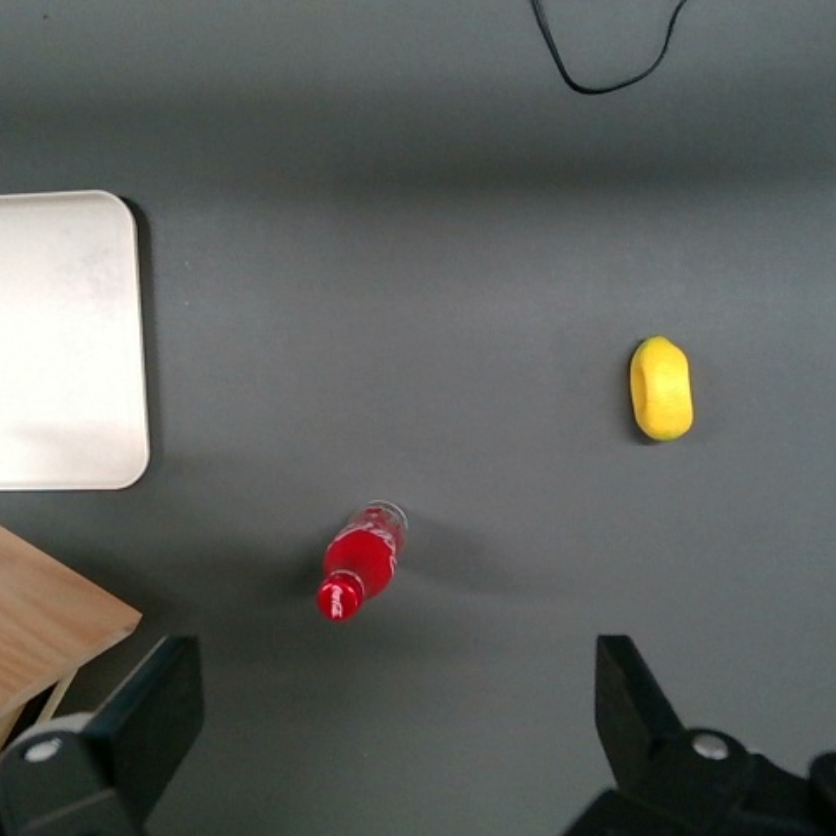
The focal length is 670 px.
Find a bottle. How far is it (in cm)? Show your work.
Pixel: (361, 558)
Opposite edges: (326, 550), (394, 571)
Size in the image = √((394 − 326)² + (571 − 550)²) = 71 px
True size ≈ 5.3 cm
Depth = focal length × true size ÷ size in the image = 670 × 5.3 ÷ 71 = 50.0 cm
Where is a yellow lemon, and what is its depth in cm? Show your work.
Pixel: (659, 364)
Opposite edges: (655, 336), (665, 438)
Size in the image = √((665 − 655)² + (438 − 336)²) = 102 px
True size ≈ 8.5 cm
Depth = focal length × true size ÷ size in the image = 670 × 8.5 ÷ 102 = 55.8 cm
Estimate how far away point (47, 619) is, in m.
0.420
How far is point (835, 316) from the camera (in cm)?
57.4
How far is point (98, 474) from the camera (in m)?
0.625
